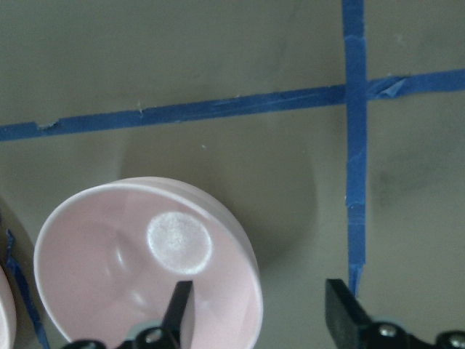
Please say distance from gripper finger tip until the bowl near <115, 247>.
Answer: 10 centimeters.
